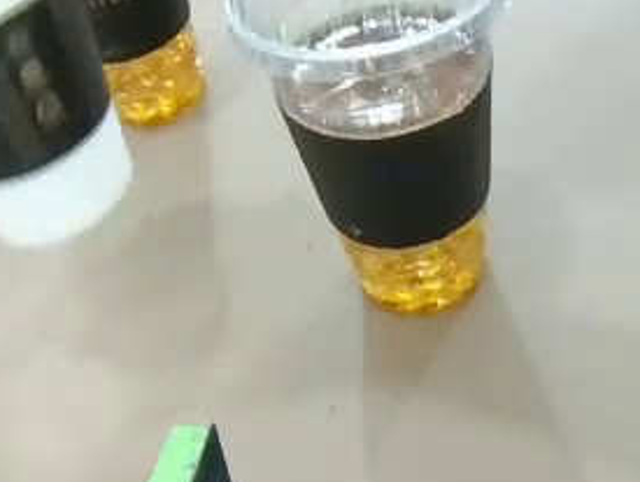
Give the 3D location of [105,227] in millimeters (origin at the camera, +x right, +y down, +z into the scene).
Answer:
(-111, -6, 429)

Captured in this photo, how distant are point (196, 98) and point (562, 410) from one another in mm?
282

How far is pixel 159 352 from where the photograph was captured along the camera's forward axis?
366mm

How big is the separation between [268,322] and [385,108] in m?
0.14

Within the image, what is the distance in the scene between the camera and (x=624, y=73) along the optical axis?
422 millimetres

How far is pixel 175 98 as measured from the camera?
18.59 inches

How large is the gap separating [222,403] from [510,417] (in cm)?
11.7

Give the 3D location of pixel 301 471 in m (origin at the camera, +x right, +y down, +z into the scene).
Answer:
(-0.009, 0.087, 0.312)

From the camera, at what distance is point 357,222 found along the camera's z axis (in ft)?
0.99

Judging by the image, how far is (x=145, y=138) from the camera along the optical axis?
0.47 metres

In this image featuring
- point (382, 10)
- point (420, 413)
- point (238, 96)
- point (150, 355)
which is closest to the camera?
point (382, 10)

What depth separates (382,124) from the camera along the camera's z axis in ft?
0.84

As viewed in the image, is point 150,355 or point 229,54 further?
point 229,54

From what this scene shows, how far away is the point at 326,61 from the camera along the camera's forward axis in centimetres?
23.3

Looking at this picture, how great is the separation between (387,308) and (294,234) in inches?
2.71

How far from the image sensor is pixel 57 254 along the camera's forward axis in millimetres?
425

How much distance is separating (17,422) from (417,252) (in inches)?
7.68

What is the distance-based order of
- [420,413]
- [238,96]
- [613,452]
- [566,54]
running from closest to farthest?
[613,452] < [420,413] < [566,54] < [238,96]

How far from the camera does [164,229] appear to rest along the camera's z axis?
0.42 m

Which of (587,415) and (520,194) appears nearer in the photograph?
(587,415)

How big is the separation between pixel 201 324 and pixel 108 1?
167 mm

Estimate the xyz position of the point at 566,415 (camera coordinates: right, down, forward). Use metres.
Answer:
(0.090, 0.066, 0.301)
